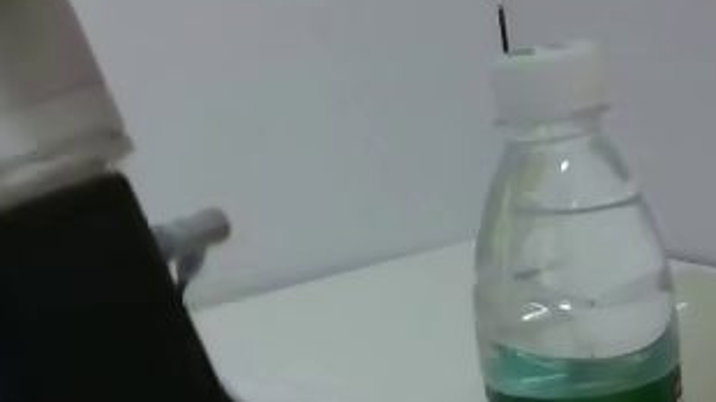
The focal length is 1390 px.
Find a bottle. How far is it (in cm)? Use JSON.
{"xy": [576, 306], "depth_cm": 39.6}
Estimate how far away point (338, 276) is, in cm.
97.8
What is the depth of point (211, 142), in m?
0.930
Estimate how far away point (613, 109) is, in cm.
90.4
